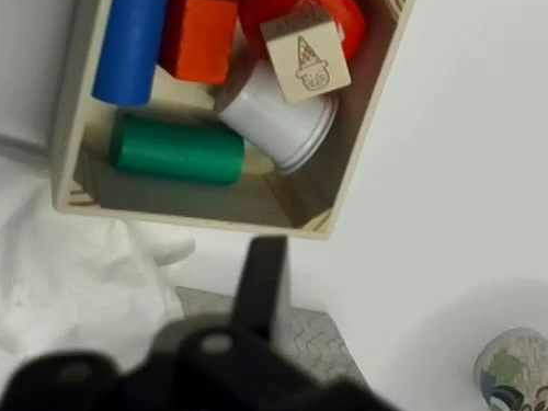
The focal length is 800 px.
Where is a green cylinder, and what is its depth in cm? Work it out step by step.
Position in the image: (158, 148)
Opposite edges: (112, 141), (243, 159)
Apparent size = √((243 - 112)² + (159 - 141)²) = 132 px
True size ≈ 6.5 cm
Distance = focal length × true size / apparent size = 800 × 6.5 / 132 = 39.4 cm
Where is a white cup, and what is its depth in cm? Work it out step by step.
Position in the image: (281, 126)
Opposite edges: (226, 82), (321, 143)
Apparent size = √((321 - 226)² + (143 - 82)²) = 113 px
True size ≈ 5.5 cm
Distance = focal length × true size / apparent size = 800 × 5.5 / 113 = 38.9 cm
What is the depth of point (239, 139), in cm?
41.9
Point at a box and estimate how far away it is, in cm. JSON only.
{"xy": [289, 208], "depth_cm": 41.4}
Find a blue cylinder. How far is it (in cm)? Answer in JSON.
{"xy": [124, 75], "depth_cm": 35.3}
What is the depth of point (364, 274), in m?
0.522
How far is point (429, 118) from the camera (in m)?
0.483
